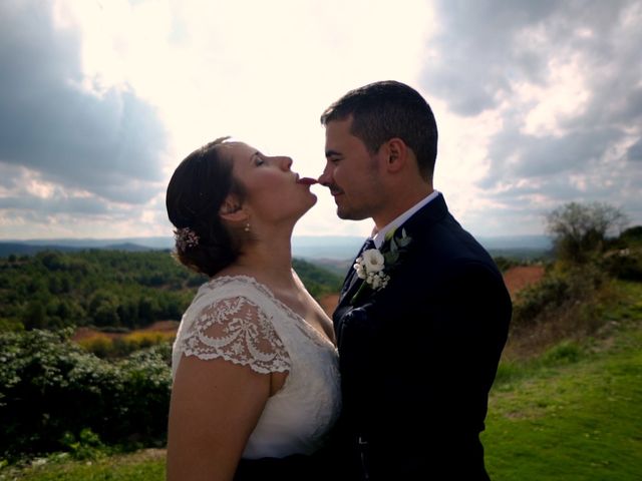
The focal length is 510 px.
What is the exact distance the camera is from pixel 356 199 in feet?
9.22

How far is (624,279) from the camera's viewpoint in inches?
920

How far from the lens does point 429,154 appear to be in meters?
2.81

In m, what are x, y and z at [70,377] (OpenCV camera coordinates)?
(-4.82, 2.64, 9.82)

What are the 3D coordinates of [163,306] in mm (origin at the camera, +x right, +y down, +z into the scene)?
(-15512, 6451, 50031)

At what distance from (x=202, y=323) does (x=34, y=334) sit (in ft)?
32.2

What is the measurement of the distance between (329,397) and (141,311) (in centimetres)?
5025

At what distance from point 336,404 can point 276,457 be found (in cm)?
38

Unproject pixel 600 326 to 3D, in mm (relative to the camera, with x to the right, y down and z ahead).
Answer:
(8241, 2530, 15031)

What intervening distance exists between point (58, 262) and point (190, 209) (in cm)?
5926

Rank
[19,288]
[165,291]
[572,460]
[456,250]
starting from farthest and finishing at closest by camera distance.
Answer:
1. [165,291]
2. [19,288]
3. [572,460]
4. [456,250]

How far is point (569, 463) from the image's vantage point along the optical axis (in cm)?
524

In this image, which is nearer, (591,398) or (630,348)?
(591,398)

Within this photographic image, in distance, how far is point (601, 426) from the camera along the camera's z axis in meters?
6.54

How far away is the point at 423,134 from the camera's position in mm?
2775

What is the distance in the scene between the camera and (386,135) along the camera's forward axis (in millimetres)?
2723

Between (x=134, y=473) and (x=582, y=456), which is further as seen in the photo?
(x=134, y=473)

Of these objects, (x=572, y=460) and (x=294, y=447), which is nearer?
(x=294, y=447)

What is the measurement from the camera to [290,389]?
240 cm

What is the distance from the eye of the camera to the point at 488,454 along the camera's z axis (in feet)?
18.2

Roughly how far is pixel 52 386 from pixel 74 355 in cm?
95

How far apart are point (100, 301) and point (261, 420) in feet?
162

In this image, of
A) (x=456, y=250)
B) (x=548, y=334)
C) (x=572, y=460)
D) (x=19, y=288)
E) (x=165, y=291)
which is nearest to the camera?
(x=456, y=250)
